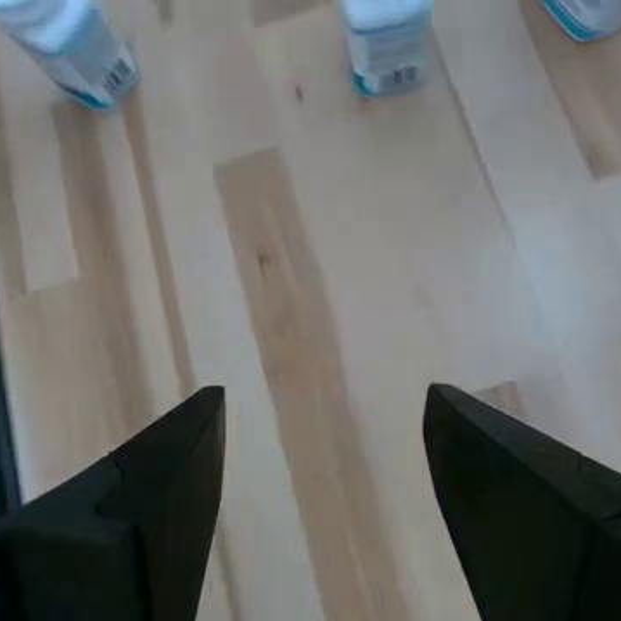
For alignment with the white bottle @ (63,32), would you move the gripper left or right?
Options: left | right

left

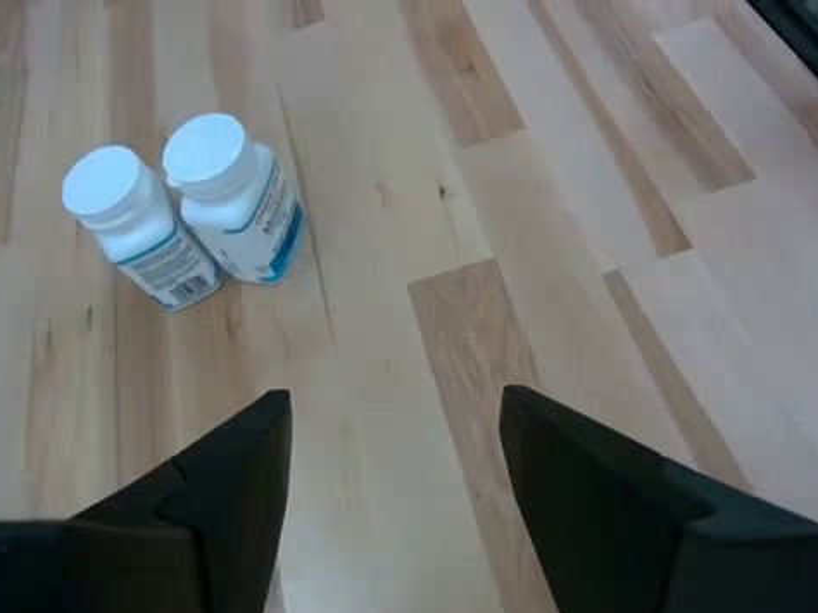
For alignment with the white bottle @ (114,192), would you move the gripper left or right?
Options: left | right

left

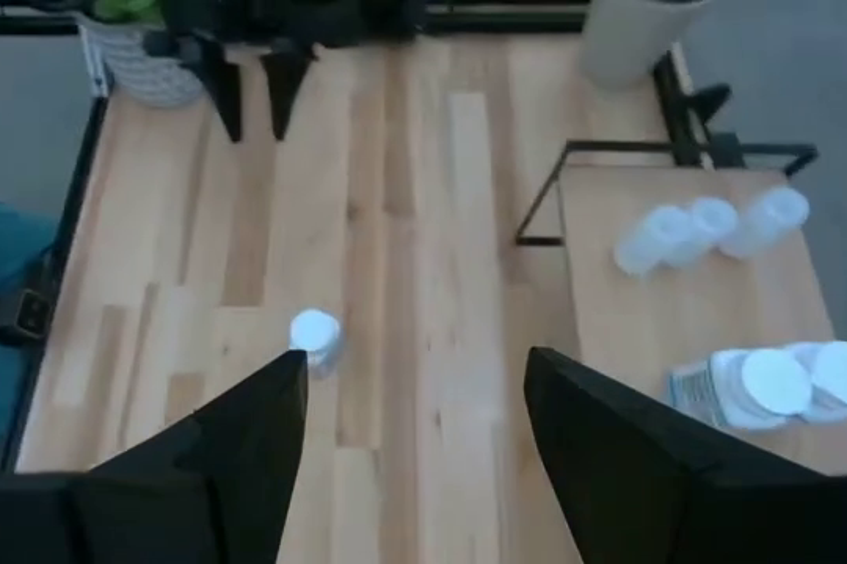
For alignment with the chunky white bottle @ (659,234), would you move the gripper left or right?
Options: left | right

right

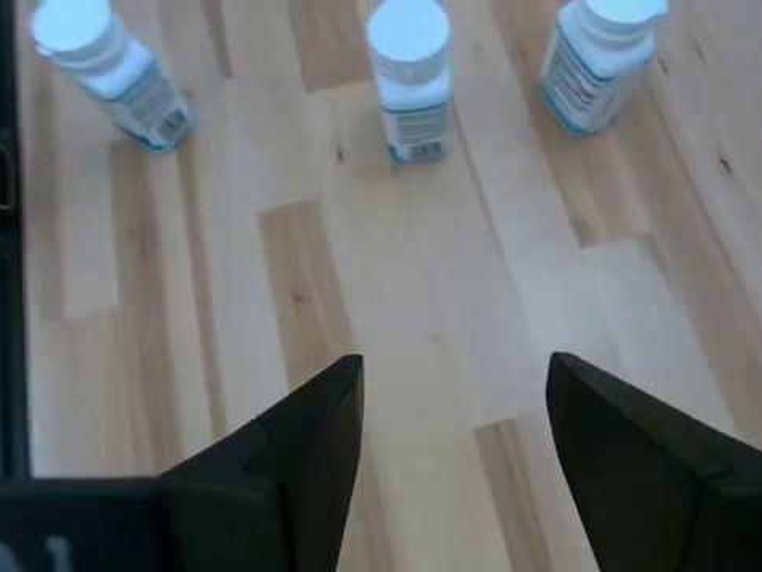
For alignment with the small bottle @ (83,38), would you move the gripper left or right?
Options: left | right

left

